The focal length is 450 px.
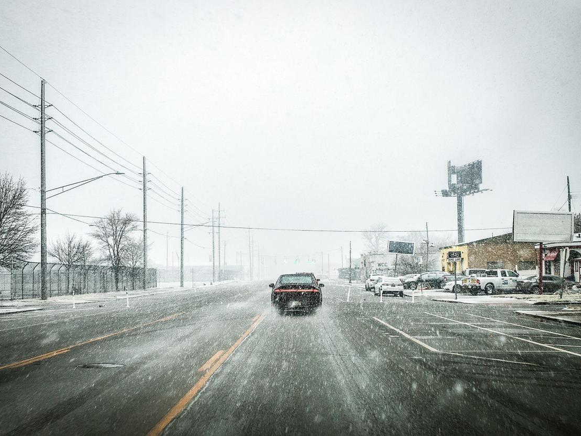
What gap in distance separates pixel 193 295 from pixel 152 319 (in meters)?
21.4

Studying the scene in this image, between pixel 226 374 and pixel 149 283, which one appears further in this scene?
pixel 149 283

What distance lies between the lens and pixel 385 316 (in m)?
17.8

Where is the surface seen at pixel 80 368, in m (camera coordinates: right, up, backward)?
(-3.68, -2.65, -7.92)

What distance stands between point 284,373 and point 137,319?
11048 millimetres

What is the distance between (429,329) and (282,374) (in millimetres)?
7727

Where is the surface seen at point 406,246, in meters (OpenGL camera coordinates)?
(15.84, -3.93, -62.37)

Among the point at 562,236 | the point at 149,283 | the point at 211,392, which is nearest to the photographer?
the point at 211,392

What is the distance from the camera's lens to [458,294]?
1459 inches

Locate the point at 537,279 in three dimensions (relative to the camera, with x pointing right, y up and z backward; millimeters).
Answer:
(18345, -4601, -34063)

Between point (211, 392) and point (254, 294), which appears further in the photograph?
point (254, 294)

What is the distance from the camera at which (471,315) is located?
61.3 ft

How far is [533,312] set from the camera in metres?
19.1

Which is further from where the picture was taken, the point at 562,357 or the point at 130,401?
the point at 562,357

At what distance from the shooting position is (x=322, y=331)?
1294 centimetres

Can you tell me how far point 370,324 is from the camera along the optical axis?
14689mm

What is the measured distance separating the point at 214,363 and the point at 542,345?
7.82 m

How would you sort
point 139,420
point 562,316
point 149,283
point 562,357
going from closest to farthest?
point 139,420 < point 562,357 < point 562,316 < point 149,283

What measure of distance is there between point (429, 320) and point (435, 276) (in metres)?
33.0

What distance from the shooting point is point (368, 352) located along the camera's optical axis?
952cm

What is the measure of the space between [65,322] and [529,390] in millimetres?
15502

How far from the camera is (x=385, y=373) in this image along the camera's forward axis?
7.46 m

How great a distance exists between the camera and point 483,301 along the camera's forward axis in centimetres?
2631
